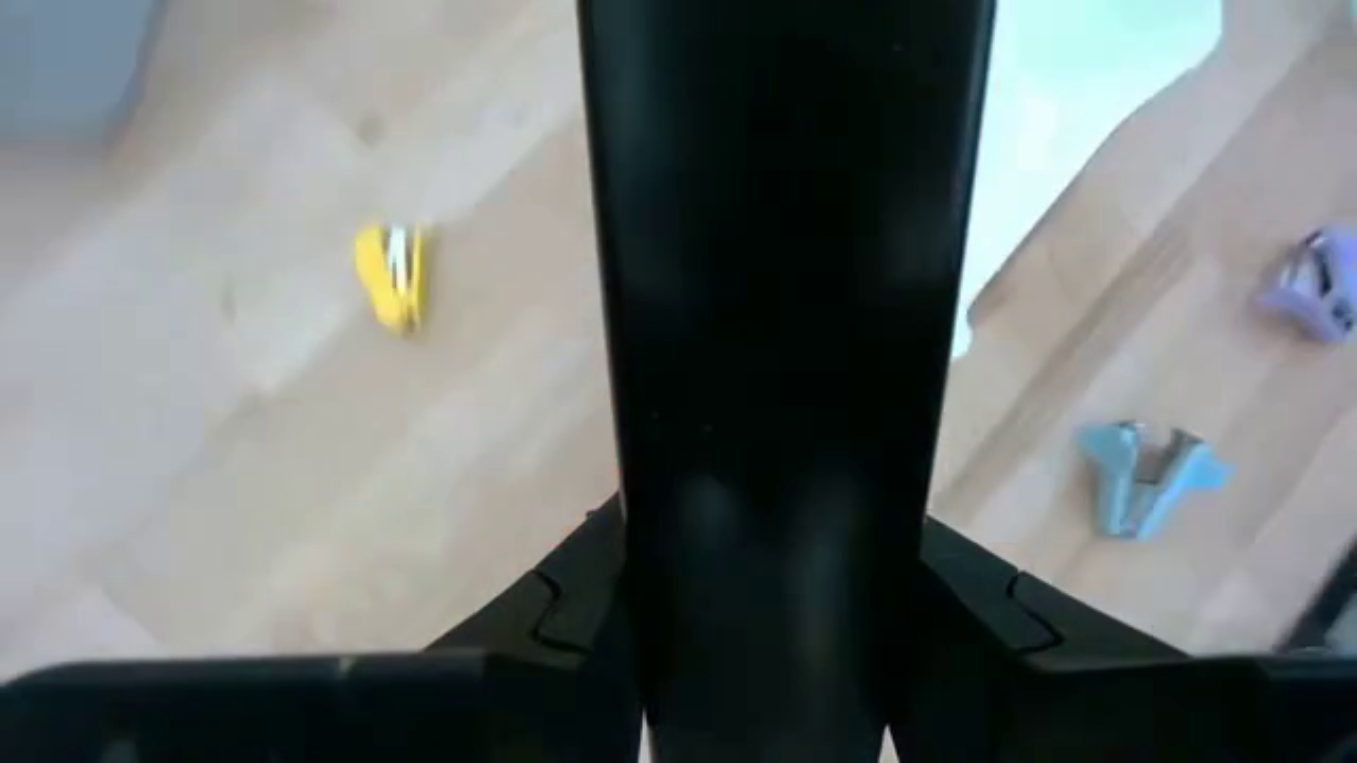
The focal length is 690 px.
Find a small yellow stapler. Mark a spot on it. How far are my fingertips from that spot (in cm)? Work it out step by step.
Where the fingertips would meet: pixel (747, 508), depth ≈ 11.0 cm
Small yellow stapler: pixel (389, 246), depth ≈ 26.7 cm
Forward = object depth - fingertip depth = 26.7 - 11.0 = 15.7 cm
Right of the fingertips ≈ -12.5 cm
Down from the fingertips ≈ -7.4 cm
Straight-line distance = sqrt(forward^2 + right^2 + down^2) = sqrt(15.7^2 + (-12.5)^2 + (-7.4)^2) = 21.4 cm
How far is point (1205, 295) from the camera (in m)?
0.342
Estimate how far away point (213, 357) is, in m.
0.266
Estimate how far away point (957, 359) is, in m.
0.316
